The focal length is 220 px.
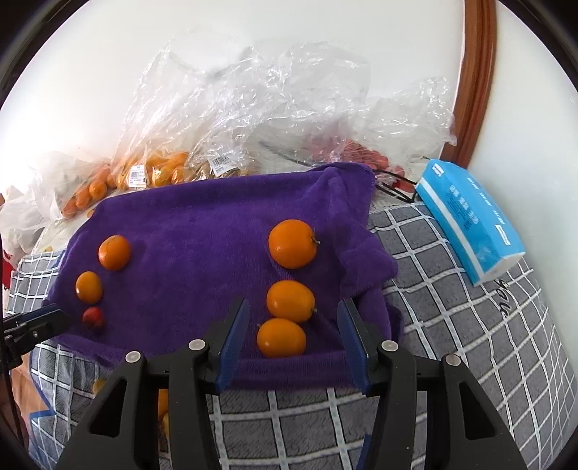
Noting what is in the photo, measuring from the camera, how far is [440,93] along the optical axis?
23.9 centimetres

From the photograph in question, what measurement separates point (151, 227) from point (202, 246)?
0.287ft

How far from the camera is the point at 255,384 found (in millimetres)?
122

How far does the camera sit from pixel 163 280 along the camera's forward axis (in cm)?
18.9

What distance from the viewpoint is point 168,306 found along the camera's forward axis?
0.17 m

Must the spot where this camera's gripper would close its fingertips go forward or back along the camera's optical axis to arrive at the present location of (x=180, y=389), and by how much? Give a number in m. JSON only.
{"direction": "back", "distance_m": 0.079}

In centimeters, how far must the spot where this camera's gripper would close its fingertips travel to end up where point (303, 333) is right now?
2.4

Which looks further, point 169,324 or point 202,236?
point 202,236

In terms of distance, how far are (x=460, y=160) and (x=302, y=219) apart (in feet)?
1.44

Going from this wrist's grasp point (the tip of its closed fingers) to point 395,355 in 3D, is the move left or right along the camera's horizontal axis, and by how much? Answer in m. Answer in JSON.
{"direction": "right", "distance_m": 0.036}

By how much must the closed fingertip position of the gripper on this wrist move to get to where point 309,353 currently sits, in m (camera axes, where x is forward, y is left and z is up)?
(0.019, -0.011, -0.040)

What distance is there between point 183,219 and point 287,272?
149mm

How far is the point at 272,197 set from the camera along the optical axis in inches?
10.03

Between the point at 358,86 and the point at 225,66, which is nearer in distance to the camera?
the point at 358,86

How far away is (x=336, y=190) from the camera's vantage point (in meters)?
0.23

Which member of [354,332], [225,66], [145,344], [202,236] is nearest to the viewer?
[354,332]

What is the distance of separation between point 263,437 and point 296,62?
0.33 meters

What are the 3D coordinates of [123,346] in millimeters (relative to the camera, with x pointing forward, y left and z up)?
(139, 149, -88)

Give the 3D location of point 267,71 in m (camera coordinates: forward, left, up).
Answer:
(0.214, 0.031, 0.217)

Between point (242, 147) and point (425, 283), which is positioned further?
point (242, 147)

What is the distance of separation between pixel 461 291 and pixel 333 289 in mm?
132

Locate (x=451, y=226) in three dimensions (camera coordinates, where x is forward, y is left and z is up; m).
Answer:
(0.207, -0.180, 0.023)

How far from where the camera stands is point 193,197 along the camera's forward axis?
0.25m

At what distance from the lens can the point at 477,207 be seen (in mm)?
173

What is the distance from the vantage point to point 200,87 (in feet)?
0.82

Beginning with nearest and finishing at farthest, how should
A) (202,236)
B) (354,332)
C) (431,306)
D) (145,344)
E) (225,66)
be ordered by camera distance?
(354,332), (145,344), (431,306), (202,236), (225,66)

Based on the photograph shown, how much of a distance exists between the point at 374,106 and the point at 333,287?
0.33m
